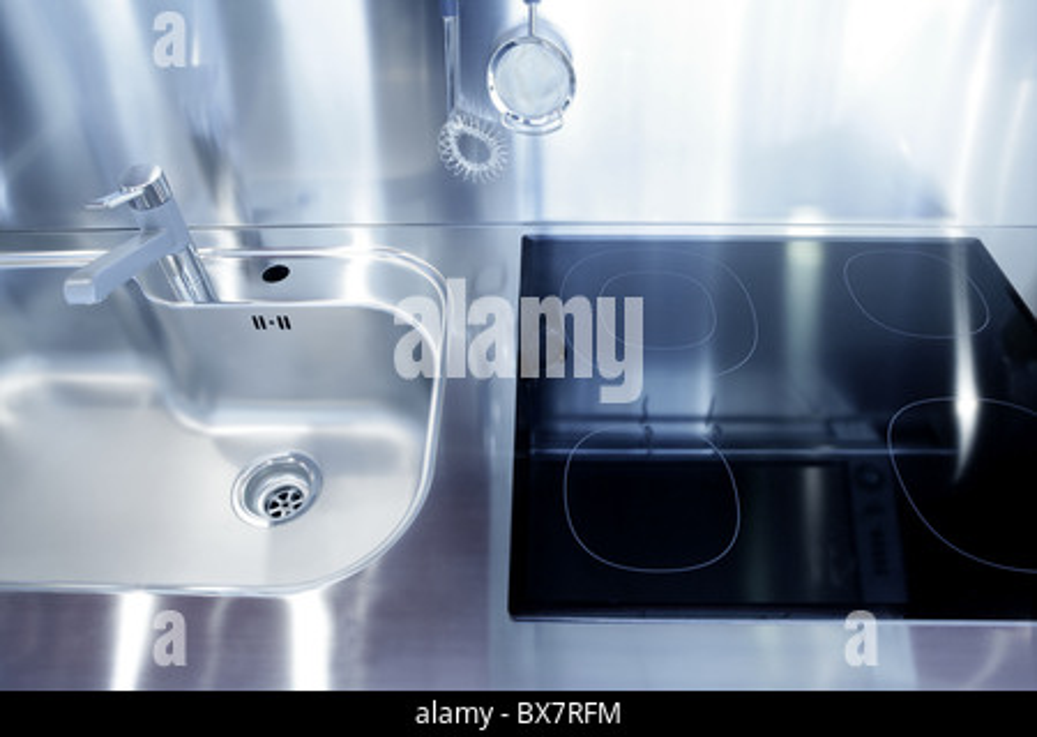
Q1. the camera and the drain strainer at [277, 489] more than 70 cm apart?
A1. Yes.

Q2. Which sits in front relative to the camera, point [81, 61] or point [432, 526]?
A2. point [432, 526]

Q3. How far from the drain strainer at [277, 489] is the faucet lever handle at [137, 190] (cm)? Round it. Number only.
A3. 38

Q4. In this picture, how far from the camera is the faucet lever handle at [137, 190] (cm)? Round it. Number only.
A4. 99

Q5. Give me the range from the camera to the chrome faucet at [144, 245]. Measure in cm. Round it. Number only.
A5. 100

